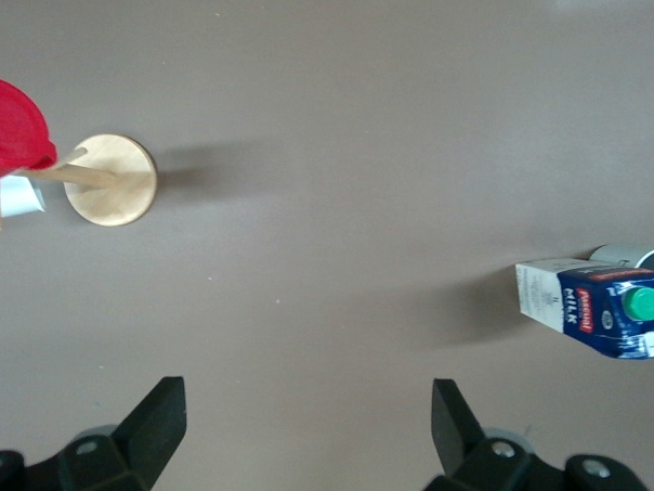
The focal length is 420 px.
I need to know if the cup @ (635, 257) is closer than 70 cm to the camera. Reply YES or NO. -> YES
how far is pixel (167, 425) from pixel (141, 172) in real life -> Approximately 50.7 cm
How far is the milk @ (607, 312) from the cup @ (635, 257)? -> Approximately 14.9 cm
Quick one: pixel (65, 404) nearer the lens than the milk @ (607, 312)? Reply YES or NO. -> NO
Tell which is farther away: pixel (167, 425) or pixel (170, 47). -> Pixel (170, 47)
Estimate the real-world distance between pixel (364, 16) and pixel (509, 428). -> Approximately 61.1 cm
how far between pixel (65, 404) and pixel (245, 124) -> Approximately 48.0 cm
i need the depth for pixel (245, 124) -> Approximately 57.5 cm
